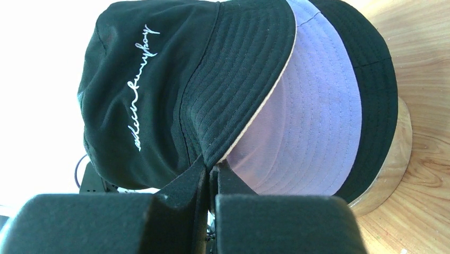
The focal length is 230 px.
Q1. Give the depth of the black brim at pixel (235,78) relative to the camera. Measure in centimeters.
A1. Around 13.4 centimeters.

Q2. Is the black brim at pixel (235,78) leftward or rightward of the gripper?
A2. Right.

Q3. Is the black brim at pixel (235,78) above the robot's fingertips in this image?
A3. Yes.

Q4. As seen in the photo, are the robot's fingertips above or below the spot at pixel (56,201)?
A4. Above.

